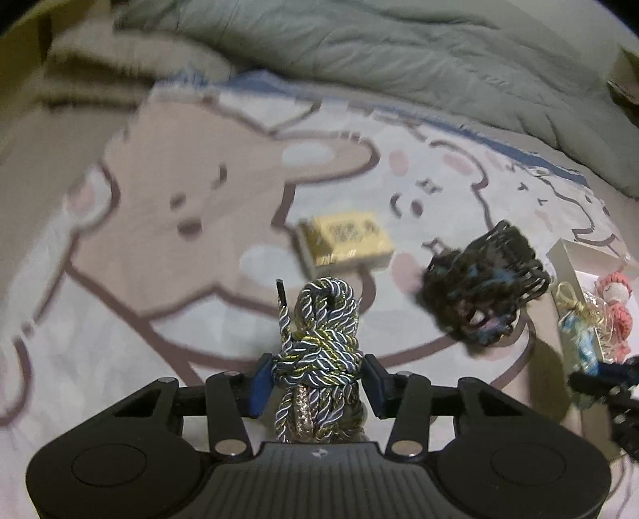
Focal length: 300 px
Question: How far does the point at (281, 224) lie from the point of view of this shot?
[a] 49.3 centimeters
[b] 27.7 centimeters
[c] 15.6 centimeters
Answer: [b] 27.7 centimeters

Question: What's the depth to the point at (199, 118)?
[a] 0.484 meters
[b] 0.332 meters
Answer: [b] 0.332 meters

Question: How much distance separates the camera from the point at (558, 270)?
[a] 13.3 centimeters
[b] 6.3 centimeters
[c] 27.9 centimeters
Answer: [c] 27.9 centimeters

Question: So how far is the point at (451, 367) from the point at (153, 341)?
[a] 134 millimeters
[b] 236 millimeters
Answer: [b] 236 millimeters

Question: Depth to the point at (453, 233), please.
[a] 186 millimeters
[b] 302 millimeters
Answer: [b] 302 millimeters

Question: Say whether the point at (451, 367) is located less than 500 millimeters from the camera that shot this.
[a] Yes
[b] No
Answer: [a] Yes

